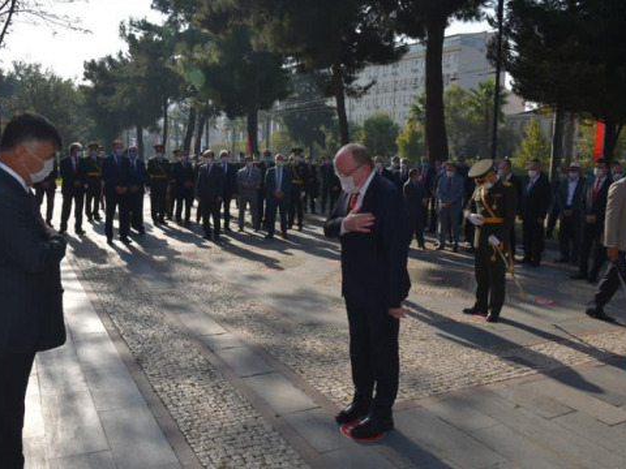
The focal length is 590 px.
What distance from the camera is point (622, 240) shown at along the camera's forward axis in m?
7.06

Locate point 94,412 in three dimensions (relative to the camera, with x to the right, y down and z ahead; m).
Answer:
(-1.64, 1.34, 4.42)

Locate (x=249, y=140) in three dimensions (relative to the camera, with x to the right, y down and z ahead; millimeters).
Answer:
(-3817, -5699, 35640)

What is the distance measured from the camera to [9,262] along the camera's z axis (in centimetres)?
275

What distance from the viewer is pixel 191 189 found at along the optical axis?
669 inches

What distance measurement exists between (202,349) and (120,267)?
4.84 metres

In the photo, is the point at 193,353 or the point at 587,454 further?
the point at 193,353

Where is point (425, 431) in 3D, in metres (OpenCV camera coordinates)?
(0.81, 1.42, 4.27)

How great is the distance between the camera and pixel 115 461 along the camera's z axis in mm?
3706

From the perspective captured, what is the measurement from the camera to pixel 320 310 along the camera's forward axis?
7768 millimetres

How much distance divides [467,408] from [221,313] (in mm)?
3683

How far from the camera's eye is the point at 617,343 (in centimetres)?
662

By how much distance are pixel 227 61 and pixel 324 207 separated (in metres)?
16.5

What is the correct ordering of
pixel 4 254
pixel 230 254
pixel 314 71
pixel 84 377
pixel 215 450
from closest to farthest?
pixel 4 254 < pixel 215 450 < pixel 84 377 < pixel 230 254 < pixel 314 71

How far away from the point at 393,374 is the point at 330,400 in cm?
88

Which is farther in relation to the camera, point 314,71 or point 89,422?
point 314,71

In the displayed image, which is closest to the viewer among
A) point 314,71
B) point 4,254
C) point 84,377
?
point 4,254

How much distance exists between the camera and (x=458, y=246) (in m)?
13.6

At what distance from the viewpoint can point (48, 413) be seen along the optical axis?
4380 mm

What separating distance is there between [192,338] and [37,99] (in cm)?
5382

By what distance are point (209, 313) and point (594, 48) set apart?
13393mm

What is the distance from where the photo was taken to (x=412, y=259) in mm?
11950
